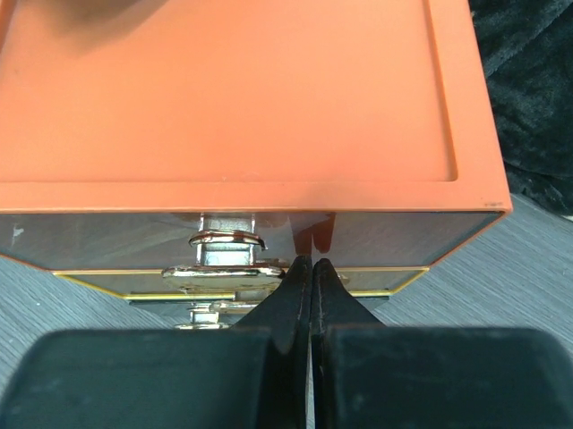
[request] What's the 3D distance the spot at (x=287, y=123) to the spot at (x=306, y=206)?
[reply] around 2.7 cm
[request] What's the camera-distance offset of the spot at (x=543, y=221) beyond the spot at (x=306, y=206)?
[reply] around 22.5 cm
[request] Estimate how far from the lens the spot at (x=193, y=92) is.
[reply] around 11.6 cm
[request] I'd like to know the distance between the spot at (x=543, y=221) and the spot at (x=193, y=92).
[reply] around 33.3 cm
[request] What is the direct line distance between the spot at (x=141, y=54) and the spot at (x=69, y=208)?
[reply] around 5.2 cm
